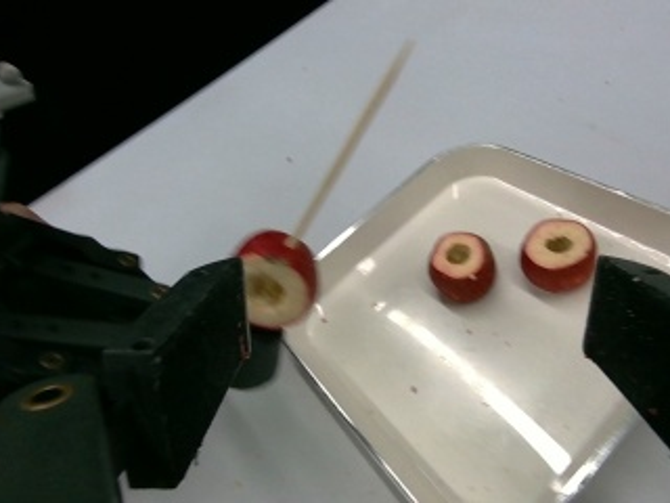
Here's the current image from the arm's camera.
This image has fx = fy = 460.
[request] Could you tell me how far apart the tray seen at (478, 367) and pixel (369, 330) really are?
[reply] 55 mm.
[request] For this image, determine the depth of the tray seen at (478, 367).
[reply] 181 mm.
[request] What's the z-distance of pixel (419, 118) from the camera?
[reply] 312 mm.
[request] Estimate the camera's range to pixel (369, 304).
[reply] 225 mm.
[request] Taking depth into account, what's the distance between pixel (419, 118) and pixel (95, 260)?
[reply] 223 mm.
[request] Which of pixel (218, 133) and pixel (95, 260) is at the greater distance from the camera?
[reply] Pixel (218, 133).
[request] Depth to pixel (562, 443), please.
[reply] 152 mm.
